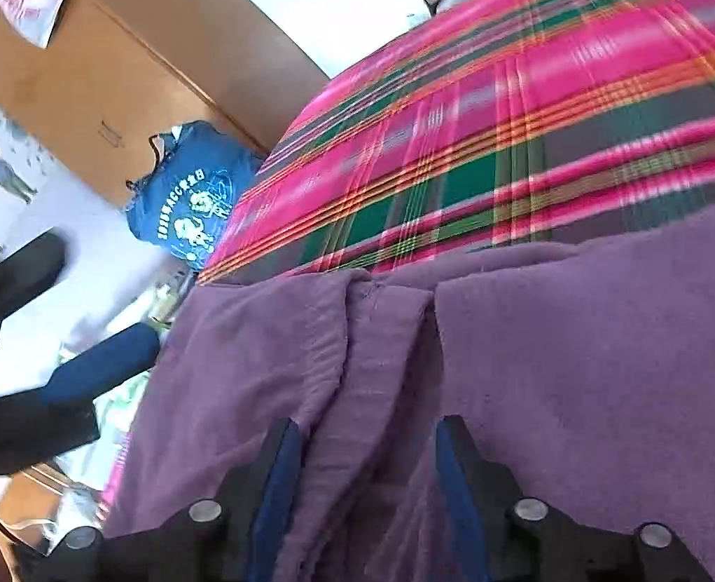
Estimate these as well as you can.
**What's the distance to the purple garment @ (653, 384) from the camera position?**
The distance from the camera to the purple garment @ (653, 384) comes out to 8.6cm.

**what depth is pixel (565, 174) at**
In this image, the depth of pixel (565, 174) is roughly 18.6cm.

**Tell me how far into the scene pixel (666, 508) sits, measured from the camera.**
Pixel (666, 508) appears at a camera distance of 7.0cm.

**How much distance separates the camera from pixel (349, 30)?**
The image puts pixel (349, 30) at a depth of 135.3cm.

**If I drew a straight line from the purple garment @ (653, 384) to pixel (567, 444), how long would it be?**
From the purple garment @ (653, 384) to pixel (567, 444) it is 2.8cm.

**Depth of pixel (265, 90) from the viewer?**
Pixel (265, 90) sits 126.9cm from the camera.

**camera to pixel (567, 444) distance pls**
Pixel (567, 444) lies at roughly 9.7cm from the camera.

